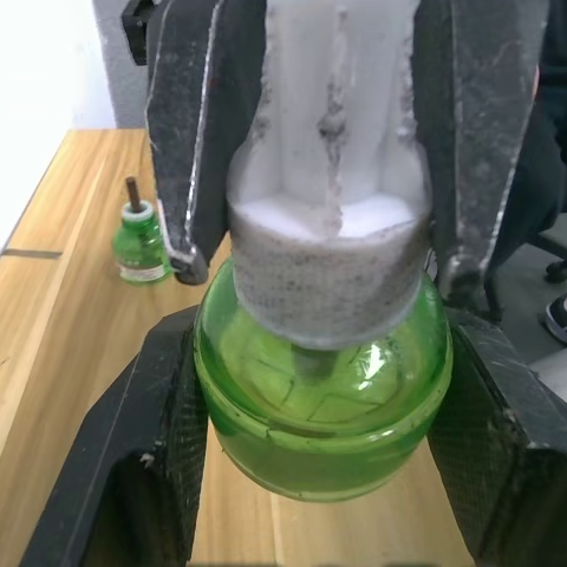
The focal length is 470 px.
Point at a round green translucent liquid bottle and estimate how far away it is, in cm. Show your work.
Position in the image: (320, 425)
Edge pixels: (199, 375), (442, 396)
Apparent size = √((442 − 199)² + (396 − 375)²) = 244 px
Physical size ≈ 3.6 cm
Depth = focal length × physical size ÷ apparent size = 470 × 3.6 ÷ 244 = 6.9 cm
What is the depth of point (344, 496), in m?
0.076
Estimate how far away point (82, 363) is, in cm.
28.1
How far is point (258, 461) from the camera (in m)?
0.071
